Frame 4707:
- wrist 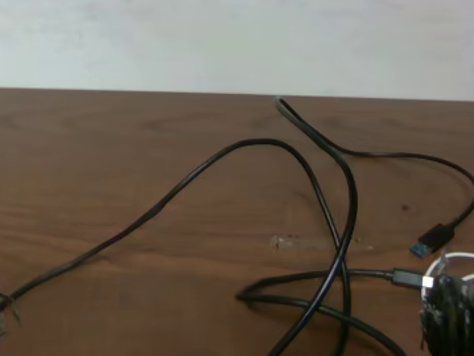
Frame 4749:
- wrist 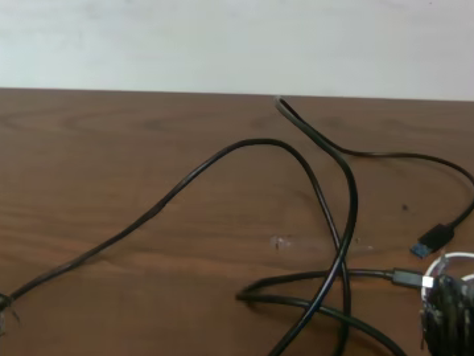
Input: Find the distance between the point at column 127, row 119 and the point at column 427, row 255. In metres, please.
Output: 0.368 m.
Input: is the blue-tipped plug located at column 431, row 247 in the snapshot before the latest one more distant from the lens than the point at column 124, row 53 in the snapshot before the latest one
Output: Nope.
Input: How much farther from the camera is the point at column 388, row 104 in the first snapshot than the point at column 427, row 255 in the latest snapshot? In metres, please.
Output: 0.247 m.
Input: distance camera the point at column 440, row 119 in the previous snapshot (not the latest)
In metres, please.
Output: 0.557 m.
